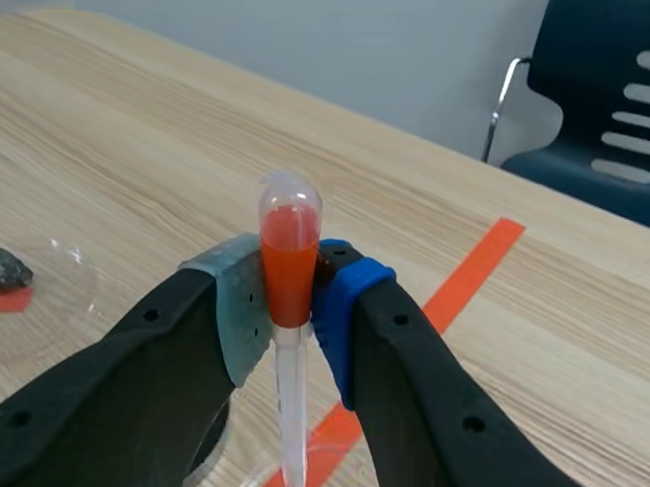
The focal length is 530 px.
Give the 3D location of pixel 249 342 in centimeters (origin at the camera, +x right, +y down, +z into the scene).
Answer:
(-1.6, 2.1, 11.1)

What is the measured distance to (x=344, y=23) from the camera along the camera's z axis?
1025 millimetres

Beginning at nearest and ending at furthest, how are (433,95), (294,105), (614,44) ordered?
(294,105) → (614,44) → (433,95)

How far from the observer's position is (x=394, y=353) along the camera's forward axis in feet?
0.258

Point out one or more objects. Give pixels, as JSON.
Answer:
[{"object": "clear dropper", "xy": [289, 248]}]

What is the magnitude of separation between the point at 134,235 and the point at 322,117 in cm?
22.1

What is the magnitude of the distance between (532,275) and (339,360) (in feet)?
0.921

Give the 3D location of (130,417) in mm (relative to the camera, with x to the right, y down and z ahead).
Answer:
(-27, 24, 74)

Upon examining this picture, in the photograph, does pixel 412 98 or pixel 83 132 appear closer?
pixel 83 132

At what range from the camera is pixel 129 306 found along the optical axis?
312mm

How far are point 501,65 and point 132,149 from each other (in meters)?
0.789

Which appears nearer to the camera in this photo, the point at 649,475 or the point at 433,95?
the point at 649,475

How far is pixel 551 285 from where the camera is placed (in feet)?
1.122

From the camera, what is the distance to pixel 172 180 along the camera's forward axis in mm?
410

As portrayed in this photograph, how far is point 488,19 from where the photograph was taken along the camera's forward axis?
94.8 centimetres

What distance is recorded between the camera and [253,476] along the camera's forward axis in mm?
238

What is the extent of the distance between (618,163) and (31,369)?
104.9 cm

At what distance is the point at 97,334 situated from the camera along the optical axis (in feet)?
0.970
